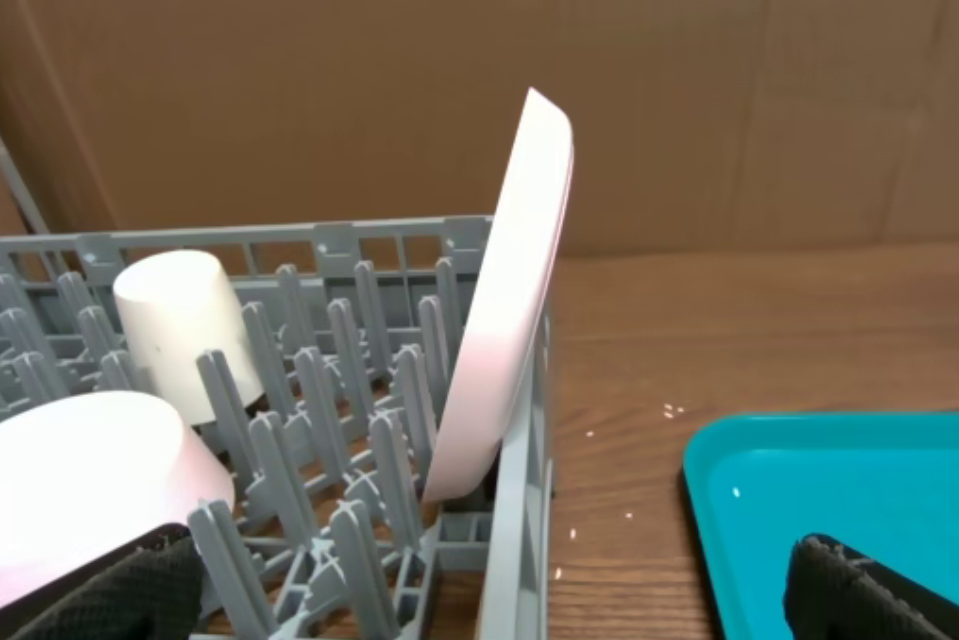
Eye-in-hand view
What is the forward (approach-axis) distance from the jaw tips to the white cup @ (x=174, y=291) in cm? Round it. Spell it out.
Twenty-four centimetres

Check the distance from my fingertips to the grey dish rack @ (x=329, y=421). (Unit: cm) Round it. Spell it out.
Twenty-four centimetres

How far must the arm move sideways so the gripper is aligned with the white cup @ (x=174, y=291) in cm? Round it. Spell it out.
Eighteen centimetres to the left

